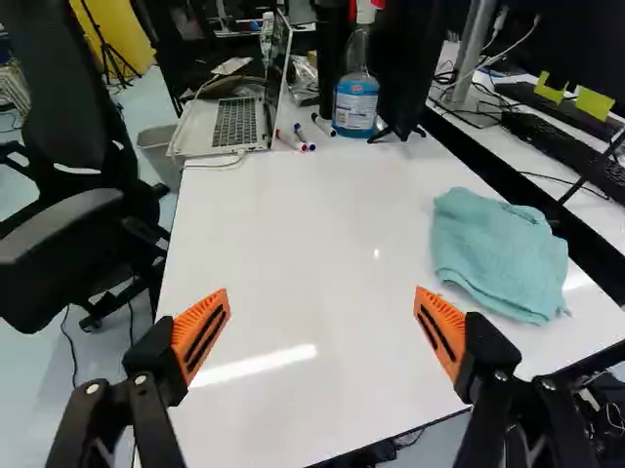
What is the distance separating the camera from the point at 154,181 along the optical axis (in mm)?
1728

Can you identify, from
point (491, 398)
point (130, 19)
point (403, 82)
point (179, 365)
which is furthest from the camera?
point (130, 19)

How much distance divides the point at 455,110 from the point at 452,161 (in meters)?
0.256

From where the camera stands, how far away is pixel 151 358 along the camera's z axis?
10.5 centimetres

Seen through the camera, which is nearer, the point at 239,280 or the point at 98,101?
the point at 239,280

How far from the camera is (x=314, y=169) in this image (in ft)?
1.631

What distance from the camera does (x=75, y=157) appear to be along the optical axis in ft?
1.767

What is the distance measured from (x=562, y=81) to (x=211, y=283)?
813mm

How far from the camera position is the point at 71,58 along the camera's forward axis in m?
0.399

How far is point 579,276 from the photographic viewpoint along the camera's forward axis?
335mm

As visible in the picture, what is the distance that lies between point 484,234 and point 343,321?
248 millimetres

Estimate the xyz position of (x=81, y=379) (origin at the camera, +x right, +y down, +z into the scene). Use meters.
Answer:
(-0.976, 0.554, 0.913)

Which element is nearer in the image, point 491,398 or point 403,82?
point 491,398

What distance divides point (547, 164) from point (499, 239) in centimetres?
34.7

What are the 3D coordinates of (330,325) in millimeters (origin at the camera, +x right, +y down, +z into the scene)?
(11, 99, 283)

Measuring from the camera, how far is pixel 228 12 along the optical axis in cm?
139.3

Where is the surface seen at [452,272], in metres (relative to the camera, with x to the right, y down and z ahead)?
(0.177, 0.039, 0.315)

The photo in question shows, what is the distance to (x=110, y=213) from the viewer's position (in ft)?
1.858

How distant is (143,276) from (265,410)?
3.211ft

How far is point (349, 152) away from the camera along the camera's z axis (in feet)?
1.769

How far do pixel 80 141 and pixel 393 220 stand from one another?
2.265 ft

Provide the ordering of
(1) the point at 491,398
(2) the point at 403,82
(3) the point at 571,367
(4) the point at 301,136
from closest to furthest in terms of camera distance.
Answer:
(1) the point at 491,398
(3) the point at 571,367
(2) the point at 403,82
(4) the point at 301,136

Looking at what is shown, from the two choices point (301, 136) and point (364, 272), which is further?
point (301, 136)
